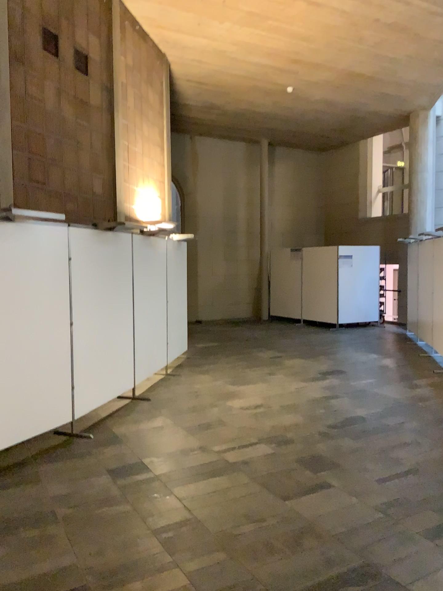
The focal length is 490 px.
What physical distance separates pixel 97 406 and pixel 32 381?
967mm

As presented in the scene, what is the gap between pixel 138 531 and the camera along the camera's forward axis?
2855 mm

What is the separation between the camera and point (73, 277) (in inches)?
180

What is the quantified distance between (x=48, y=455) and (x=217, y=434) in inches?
55.9

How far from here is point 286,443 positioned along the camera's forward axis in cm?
416

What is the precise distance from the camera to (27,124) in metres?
4.35

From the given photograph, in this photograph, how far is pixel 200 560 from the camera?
2.59m

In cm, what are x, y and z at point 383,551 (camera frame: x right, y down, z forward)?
(88, 143, 267)

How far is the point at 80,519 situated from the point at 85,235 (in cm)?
264

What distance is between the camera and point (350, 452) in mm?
3959

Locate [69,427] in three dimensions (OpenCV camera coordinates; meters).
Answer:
(-1.39, 1.26, 4.49)

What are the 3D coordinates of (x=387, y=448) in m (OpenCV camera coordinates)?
(1.38, 1.31, 4.05)

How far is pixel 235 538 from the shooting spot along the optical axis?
2795mm

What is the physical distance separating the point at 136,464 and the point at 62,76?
3760 mm

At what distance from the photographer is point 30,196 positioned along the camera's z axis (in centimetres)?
439

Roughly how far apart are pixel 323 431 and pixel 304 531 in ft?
5.29

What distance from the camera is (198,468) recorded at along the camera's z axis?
145 inches
